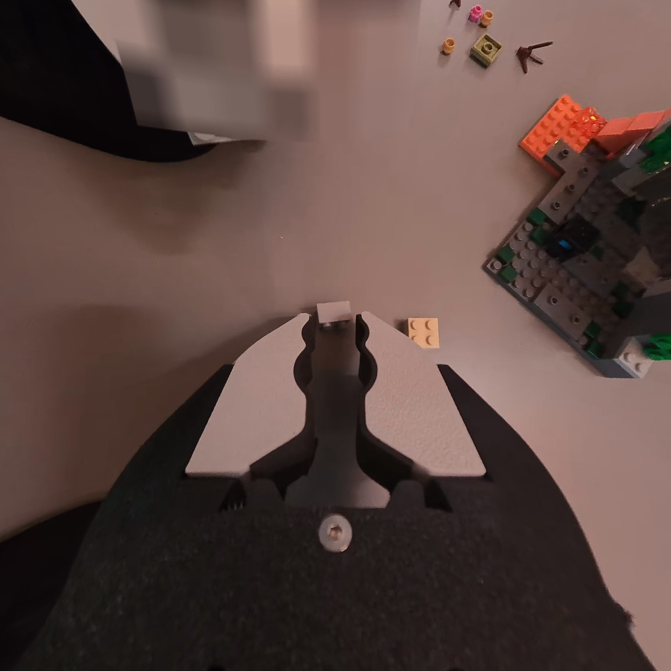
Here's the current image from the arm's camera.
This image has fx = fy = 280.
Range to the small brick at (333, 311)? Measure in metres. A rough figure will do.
0.14 metres.
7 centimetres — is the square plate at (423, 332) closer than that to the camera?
No.
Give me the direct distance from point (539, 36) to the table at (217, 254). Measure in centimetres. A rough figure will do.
26 centimetres.
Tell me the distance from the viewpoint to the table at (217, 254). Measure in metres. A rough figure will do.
0.15 metres.
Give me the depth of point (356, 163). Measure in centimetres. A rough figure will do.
17 centimetres.
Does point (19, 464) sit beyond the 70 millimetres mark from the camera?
Yes.
